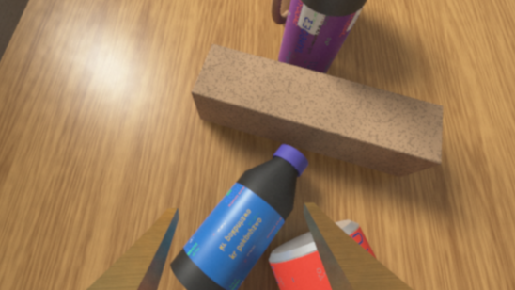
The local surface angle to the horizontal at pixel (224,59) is 0 deg.
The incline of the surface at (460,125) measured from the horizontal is 0 deg.
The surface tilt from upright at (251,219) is 83 deg.
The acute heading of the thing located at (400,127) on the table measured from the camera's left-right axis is 16 deg.
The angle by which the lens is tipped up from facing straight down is 20 deg.
